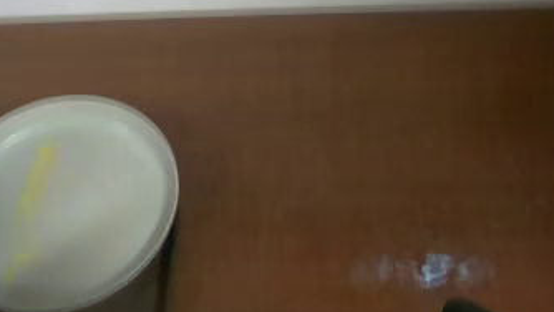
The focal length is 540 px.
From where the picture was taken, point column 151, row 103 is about 0.52 metres away.
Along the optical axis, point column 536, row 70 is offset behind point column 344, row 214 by 0.15 metres.
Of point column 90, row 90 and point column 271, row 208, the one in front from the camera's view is point column 271, row 208.
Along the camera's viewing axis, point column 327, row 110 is 0.53 metres out.
